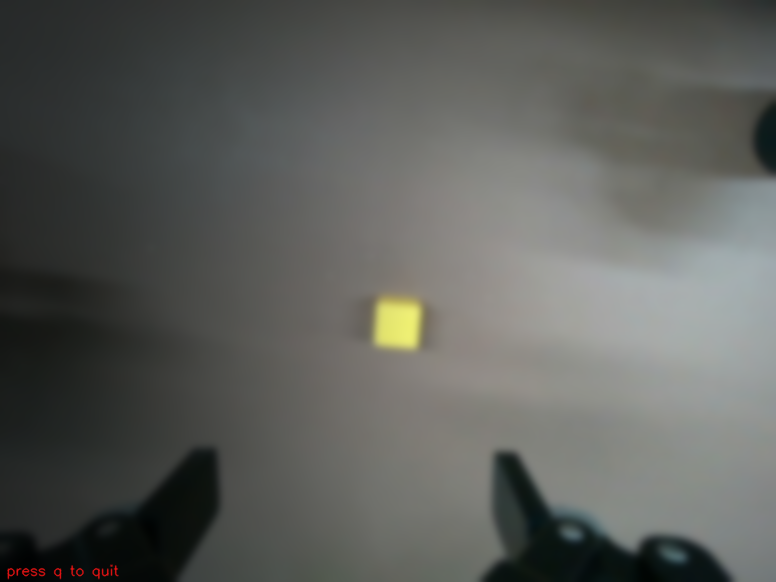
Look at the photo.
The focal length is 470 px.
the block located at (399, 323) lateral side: right
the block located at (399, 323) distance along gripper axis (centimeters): 36.4
